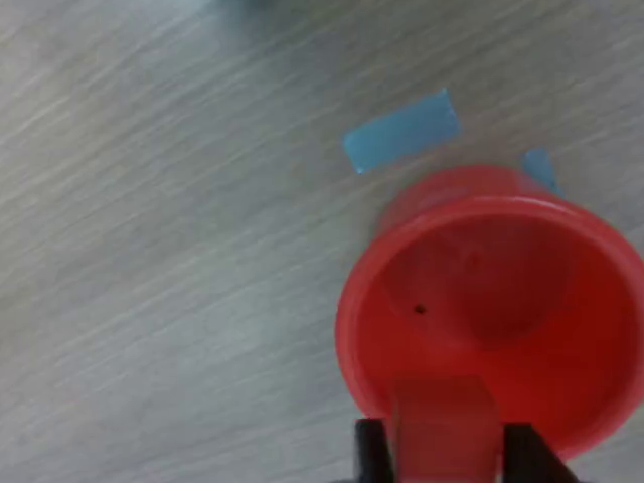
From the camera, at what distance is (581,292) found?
0.741 feet

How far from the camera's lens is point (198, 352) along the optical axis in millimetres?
289

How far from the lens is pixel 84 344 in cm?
29.6

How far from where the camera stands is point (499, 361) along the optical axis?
0.250 meters

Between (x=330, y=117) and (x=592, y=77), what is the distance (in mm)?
96

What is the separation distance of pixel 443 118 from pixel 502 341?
0.096 meters

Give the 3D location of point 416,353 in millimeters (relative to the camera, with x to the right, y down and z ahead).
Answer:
(39, 46, 255)

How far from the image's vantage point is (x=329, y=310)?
0.892 ft

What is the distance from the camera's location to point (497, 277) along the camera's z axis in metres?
0.249

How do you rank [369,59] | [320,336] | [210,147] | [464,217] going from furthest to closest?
[320,336] > [210,147] > [369,59] > [464,217]

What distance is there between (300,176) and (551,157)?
98 mm

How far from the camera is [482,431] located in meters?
0.145

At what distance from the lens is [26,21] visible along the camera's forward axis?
0.244 meters

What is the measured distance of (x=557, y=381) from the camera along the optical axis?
21.7 cm

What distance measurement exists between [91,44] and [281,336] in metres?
0.145

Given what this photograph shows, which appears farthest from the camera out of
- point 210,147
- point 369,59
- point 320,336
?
point 320,336

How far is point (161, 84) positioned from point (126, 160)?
0.120ft

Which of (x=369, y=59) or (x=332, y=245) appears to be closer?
(x=369, y=59)

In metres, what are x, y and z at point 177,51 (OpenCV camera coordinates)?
(-0.056, -0.074, 0.240)

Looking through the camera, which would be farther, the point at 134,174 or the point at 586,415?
the point at 134,174

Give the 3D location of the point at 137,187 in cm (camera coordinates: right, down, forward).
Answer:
(-7.8, -2.4, 26.3)

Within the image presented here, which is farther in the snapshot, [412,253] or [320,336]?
[320,336]

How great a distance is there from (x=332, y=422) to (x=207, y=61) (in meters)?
0.172
